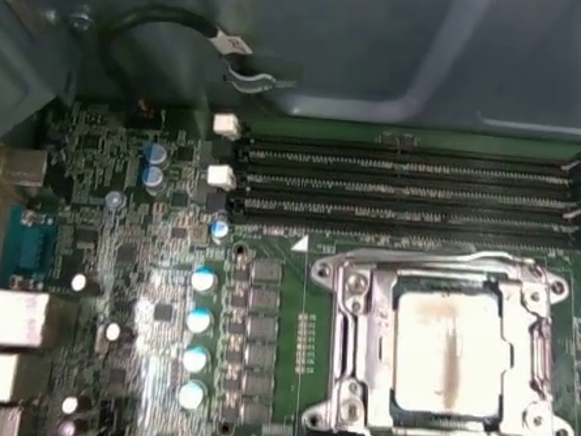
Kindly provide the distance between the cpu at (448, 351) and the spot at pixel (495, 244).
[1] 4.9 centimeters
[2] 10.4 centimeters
1
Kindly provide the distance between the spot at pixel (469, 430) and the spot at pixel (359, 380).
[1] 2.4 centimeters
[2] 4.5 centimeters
2
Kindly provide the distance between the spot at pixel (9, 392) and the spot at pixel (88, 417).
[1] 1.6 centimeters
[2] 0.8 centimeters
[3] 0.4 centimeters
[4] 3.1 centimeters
4
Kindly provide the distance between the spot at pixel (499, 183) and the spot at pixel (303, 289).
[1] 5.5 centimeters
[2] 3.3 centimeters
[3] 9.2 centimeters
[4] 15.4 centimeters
3
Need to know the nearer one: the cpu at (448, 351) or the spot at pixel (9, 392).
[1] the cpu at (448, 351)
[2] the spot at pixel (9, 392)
2
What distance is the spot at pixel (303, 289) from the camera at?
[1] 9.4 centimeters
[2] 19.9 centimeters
2
